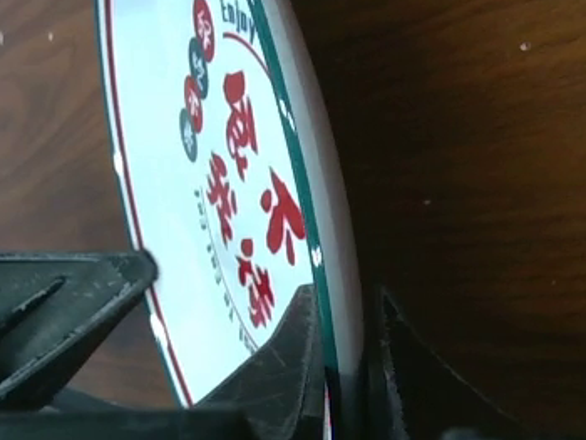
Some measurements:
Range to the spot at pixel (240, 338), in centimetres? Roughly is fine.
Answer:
22
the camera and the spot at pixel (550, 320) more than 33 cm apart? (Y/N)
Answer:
N.
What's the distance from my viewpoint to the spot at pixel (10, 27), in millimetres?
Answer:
399
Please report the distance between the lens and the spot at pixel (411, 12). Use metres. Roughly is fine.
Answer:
0.16
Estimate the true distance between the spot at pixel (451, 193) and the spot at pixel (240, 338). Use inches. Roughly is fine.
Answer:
4
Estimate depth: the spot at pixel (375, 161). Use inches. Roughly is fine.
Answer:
7
